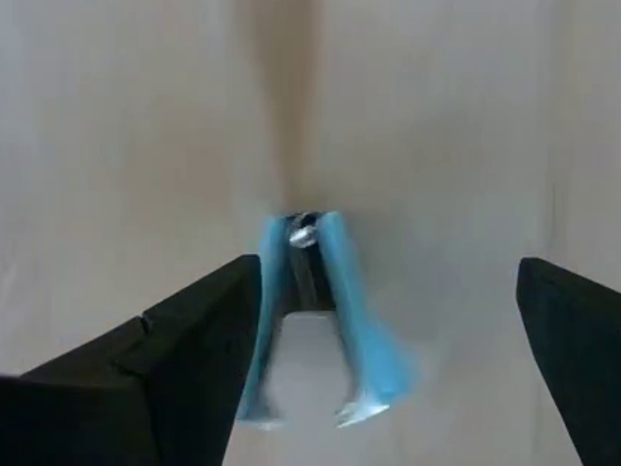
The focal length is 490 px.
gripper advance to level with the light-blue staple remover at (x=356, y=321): 0.8 centimetres
